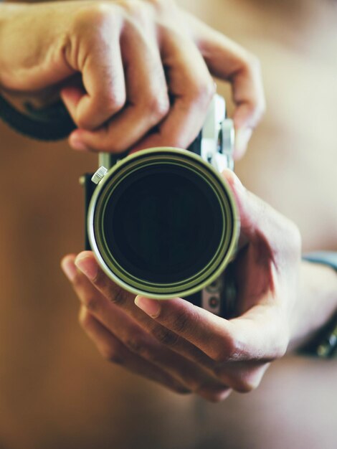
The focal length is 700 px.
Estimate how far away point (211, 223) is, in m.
0.298
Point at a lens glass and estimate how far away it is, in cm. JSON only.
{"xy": [162, 223], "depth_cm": 31.2}
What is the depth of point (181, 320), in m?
0.300
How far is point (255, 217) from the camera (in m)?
0.327
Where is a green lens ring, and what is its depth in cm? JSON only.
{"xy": [205, 177], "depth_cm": 28.7}
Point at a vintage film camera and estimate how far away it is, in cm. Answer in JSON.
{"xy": [168, 218], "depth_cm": 31.2}
